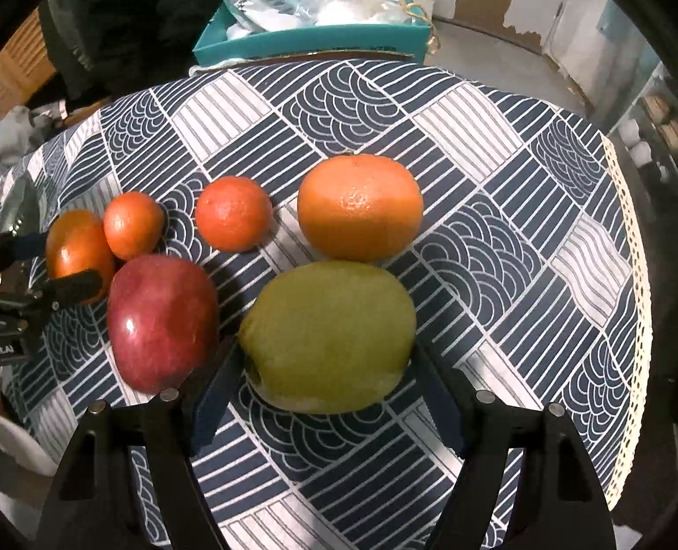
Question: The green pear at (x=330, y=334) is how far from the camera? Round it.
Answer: about 10cm

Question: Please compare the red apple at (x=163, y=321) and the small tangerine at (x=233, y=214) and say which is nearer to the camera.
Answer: the red apple

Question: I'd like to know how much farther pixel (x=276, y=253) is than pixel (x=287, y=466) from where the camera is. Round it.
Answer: about 4cm

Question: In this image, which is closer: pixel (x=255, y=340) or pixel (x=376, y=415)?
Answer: pixel (x=255, y=340)

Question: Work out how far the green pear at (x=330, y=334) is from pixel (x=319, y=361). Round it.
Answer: about 1cm

